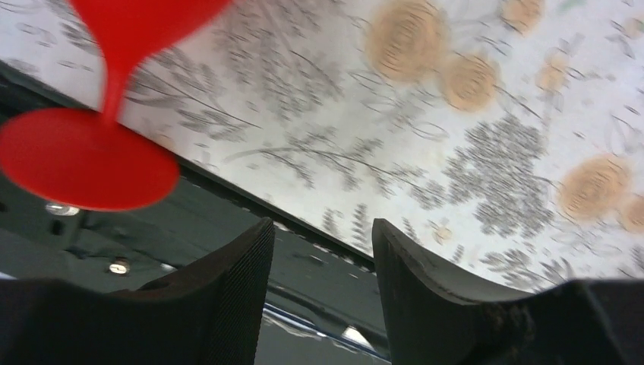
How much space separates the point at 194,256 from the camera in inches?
8.16

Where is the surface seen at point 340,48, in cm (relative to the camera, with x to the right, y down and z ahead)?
(0.8, -6.8, 16.2)

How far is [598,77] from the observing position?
17.0cm

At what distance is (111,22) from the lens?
11.7 centimetres

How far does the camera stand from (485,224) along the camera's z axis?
20.4cm

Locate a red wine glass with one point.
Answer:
(83,160)

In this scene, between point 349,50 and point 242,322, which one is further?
point 349,50

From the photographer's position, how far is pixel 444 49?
0.536ft

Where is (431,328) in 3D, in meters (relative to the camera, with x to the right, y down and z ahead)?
(0.023, 0.031, 0.070)

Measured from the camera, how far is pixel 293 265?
0.699ft

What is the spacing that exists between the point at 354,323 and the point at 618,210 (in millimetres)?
184

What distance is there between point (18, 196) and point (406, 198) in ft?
0.718

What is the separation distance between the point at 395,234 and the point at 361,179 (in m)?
0.074

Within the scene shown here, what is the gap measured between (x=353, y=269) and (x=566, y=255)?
5.57 inches

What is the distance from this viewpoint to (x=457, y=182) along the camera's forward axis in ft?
0.631

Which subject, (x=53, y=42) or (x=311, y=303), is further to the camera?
(x=311, y=303)

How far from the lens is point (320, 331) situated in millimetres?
234

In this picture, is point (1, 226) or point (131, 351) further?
point (1, 226)
